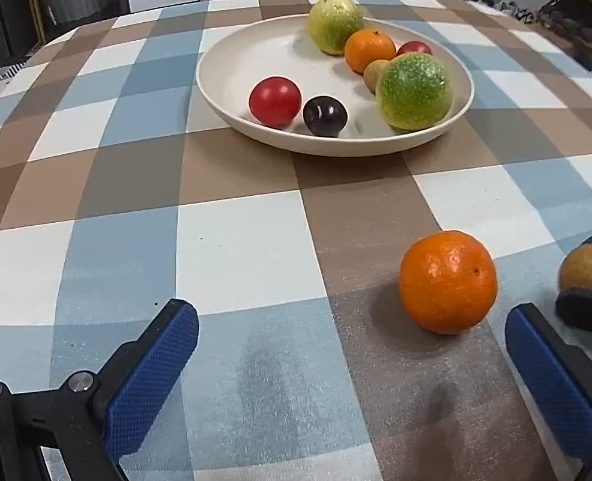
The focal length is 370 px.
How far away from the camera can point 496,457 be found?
109 millimetres

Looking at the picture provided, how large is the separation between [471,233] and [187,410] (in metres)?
0.157

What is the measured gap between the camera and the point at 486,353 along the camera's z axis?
137 millimetres

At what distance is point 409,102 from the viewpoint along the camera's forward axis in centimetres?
19.2

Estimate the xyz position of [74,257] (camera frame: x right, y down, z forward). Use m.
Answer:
(-0.118, 0.012, 0.170)

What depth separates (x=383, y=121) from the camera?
0.747 ft

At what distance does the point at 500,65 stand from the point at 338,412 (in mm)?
352

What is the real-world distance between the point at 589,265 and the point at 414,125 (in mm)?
129

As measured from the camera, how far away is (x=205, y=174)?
205mm

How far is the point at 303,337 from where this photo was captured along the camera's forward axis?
0.481ft

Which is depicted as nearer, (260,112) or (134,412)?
(134,412)

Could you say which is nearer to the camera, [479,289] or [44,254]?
[479,289]

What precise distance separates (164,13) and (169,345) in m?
0.449

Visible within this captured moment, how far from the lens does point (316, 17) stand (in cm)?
26.3

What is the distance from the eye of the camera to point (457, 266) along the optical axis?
123mm

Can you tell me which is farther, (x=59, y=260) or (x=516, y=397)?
(x=59, y=260)

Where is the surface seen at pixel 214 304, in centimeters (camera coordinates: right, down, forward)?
(-3.6, 2.8, 15.6)

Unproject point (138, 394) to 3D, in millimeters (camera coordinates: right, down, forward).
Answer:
(-40, 39, 80)

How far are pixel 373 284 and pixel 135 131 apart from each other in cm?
18.8

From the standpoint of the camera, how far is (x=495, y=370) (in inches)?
5.18

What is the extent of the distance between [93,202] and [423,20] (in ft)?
1.330

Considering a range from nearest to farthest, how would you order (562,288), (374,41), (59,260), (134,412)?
(134,412), (562,288), (59,260), (374,41)

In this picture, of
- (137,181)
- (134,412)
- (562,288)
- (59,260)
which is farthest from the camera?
(137,181)
